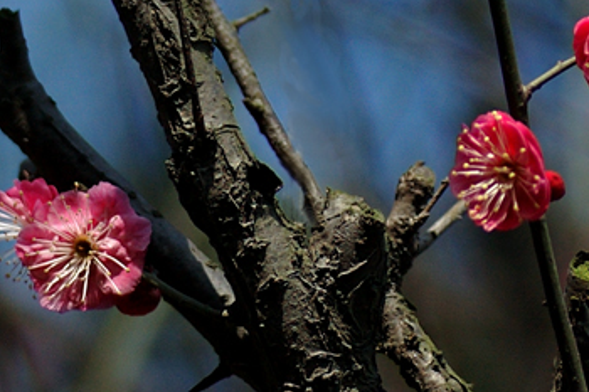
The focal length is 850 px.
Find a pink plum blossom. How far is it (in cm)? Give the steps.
Position in the image: (84, 249)
Edges: (32, 280), (143, 217)
Size in pixels = sqrt((143 - 32)^2 + (280 - 217)^2) = 128 px
Real size: about 2.3 cm
Depth = focal length * real size / size in pixels = 850 * 2.3 / 128 = 15.3 cm
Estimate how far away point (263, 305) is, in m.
0.15
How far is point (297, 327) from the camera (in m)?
0.15
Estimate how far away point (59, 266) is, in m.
0.15
